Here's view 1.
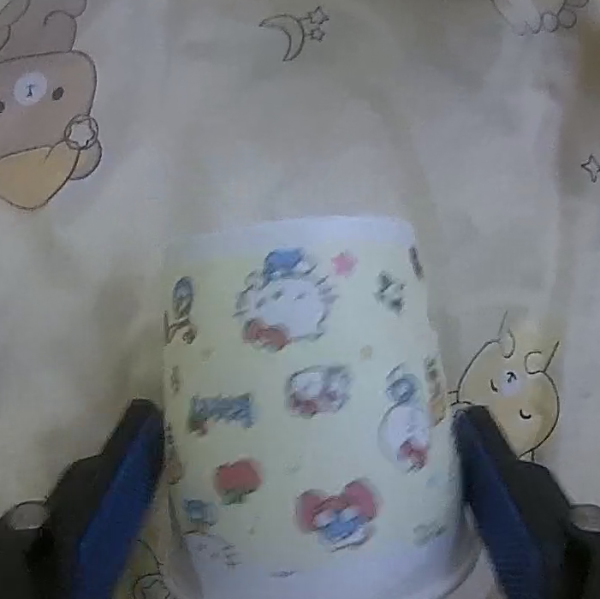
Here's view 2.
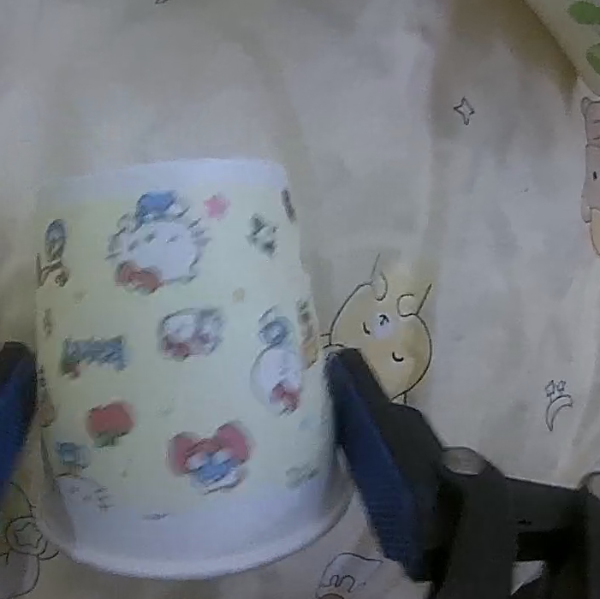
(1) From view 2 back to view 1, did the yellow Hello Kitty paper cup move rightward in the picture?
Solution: Yes.
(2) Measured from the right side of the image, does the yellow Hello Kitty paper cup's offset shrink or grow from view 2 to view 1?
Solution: Shrink.
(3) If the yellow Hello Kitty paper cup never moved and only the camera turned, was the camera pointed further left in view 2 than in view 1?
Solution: No.
